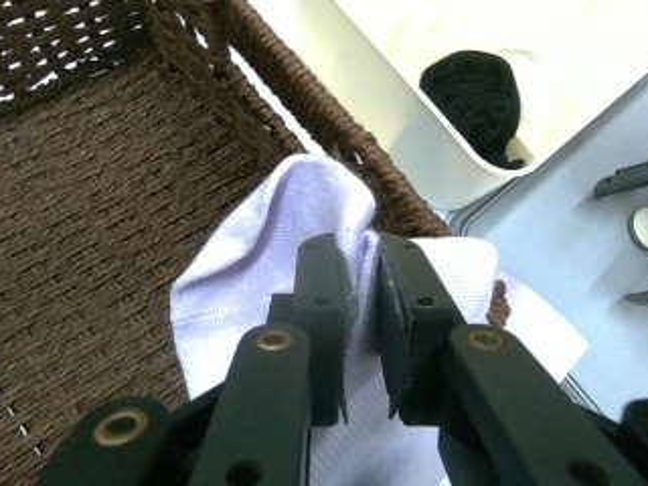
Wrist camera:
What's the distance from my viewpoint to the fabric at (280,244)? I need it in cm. approx. 11.7 centimeters
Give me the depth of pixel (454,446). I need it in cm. approx. 7.5 centimeters
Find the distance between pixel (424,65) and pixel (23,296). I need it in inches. approx. 11.7 inches
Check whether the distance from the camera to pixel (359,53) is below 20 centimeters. no
